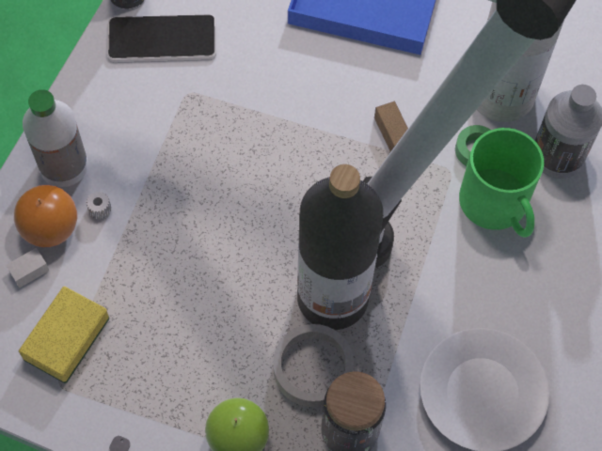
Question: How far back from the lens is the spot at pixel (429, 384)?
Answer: The camera is 139 centimeters from the spot at pixel (429, 384).

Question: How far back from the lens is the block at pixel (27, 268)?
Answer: The camera is 144 centimeters from the block at pixel (27, 268).

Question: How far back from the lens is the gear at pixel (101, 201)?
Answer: The camera is 149 centimeters from the gear at pixel (101, 201).

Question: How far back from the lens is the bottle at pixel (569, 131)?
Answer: The camera is 143 centimeters from the bottle at pixel (569, 131).

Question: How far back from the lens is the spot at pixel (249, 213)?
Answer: The camera is 150 centimeters from the spot at pixel (249, 213).

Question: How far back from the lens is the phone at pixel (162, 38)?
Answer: The camera is 160 centimeters from the phone at pixel (162, 38).

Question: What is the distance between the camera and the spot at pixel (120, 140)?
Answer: About 154 centimeters from the camera.

